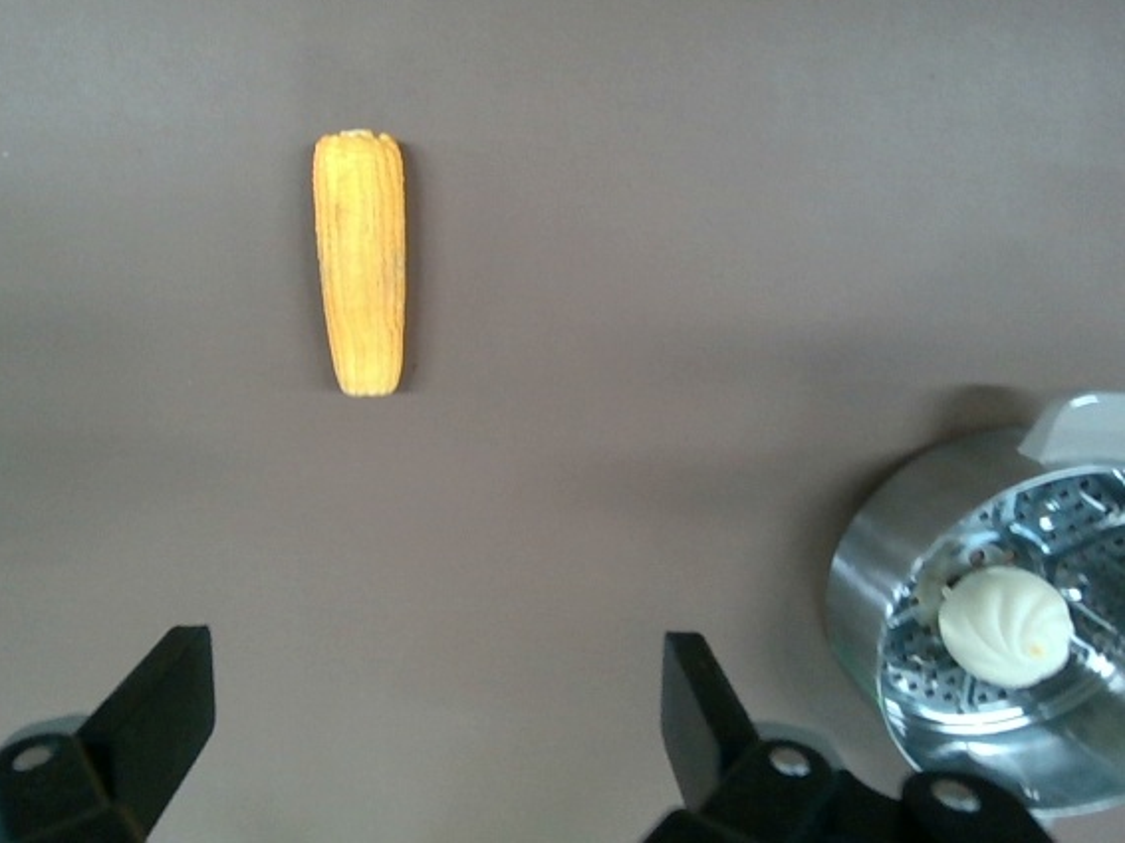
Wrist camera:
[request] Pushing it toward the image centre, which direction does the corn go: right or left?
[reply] Right
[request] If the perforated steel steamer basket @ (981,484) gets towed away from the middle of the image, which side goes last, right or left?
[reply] Left
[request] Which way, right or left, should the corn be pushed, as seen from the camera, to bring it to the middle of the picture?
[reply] Right
